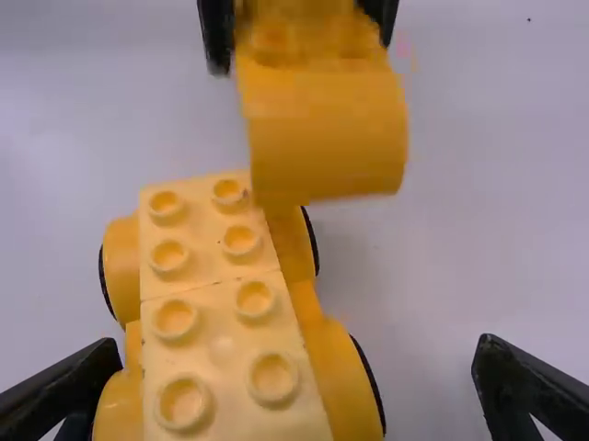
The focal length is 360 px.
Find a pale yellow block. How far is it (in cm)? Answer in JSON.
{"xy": [227, 377], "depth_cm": 6.7}
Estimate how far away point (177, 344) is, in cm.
7.0
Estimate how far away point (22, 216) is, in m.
0.147
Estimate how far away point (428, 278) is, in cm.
12.9
